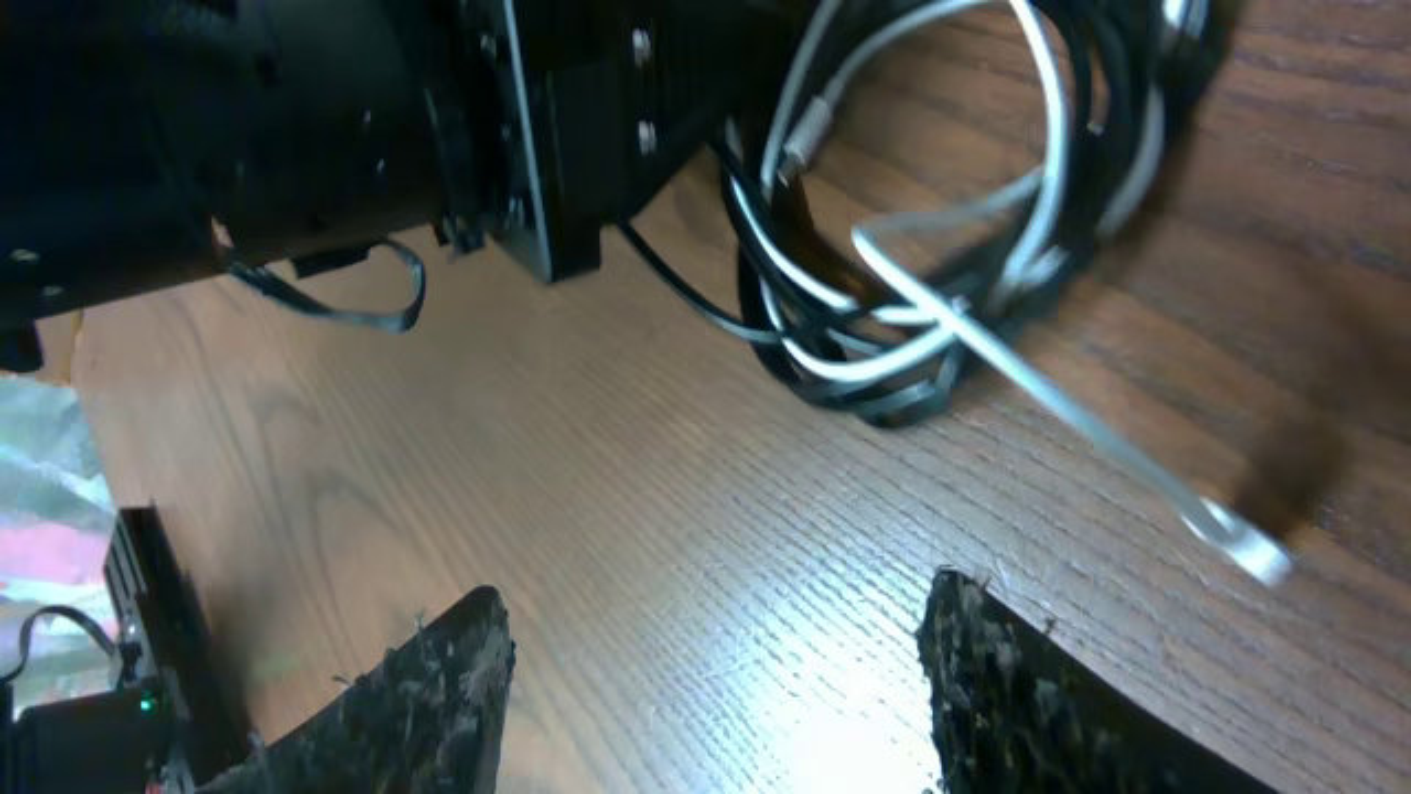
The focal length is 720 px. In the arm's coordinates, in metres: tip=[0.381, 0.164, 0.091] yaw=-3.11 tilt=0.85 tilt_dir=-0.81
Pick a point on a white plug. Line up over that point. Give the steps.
White plug: at (1240, 543)
Where the gripper would land: (948, 593)
Error right in the picture ≈ 0.058 m
Error up in the picture ≈ 0.013 m
Picture right, in the arm's axes = (cos(yaw), sin(yaw)) = (cos(-3.11), sin(-3.11)) = (-1.000, -0.032)
Picture up, in the arm's axes = (-sin(yaw), cos(yaw)) = (0.032, -1.000)
Move = error right * picture right + error up * picture up = 0.058 * (-1.000, -0.032) + 0.013 * (0.032, -1.000) = (-0.058, -0.015) m
Goal = tip + move = (0.381, 0.164) + (-0.058, -0.015) = (0.323, 0.149) m
Distance to move = sqrt((-0.058)^2 + (-0.015)^2) = 0.060 m
Lined up before the move (within 0.02 m)? 0.060 >= 0.02, so no
